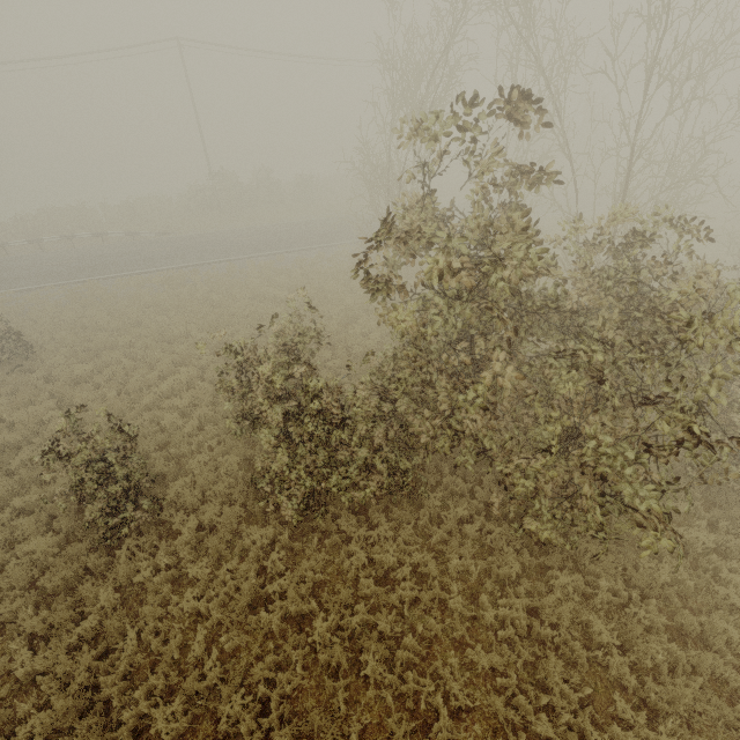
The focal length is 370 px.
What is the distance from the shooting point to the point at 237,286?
19781mm

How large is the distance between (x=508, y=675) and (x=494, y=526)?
251cm

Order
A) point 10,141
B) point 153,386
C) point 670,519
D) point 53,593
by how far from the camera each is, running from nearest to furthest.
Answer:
point 670,519, point 53,593, point 153,386, point 10,141

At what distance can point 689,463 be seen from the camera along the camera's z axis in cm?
910

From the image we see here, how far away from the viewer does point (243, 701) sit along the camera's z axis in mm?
5941

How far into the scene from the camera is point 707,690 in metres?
5.95

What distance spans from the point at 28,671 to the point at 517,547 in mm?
9478

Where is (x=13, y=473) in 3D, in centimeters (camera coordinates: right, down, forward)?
(-993, 288, 1030)

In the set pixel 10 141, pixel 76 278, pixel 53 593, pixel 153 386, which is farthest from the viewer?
pixel 10 141

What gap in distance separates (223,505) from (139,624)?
251cm

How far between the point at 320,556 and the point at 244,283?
16378 millimetres

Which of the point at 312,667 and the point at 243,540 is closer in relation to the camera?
the point at 312,667

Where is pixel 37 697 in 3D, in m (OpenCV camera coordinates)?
(-5.77, 5.69, 6.43)

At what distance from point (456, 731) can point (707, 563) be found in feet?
20.6

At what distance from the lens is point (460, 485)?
923 centimetres

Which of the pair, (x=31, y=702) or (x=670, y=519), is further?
(x=31, y=702)

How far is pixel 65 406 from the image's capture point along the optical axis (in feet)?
40.3

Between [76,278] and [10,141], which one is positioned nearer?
[76,278]

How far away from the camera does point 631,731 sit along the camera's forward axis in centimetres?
551

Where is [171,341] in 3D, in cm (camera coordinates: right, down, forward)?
(-843, -120, 1573)

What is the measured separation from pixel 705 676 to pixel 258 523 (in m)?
8.87
